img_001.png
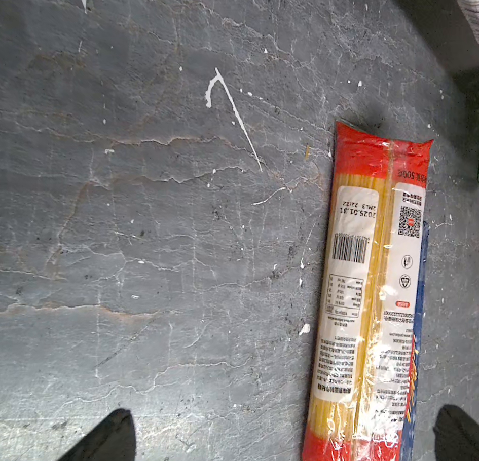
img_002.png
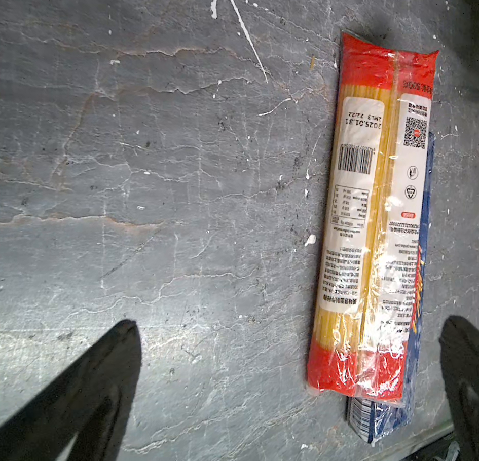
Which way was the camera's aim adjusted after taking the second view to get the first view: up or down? Up.
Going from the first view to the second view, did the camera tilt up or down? Down.
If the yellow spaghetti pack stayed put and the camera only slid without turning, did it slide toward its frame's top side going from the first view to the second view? No.
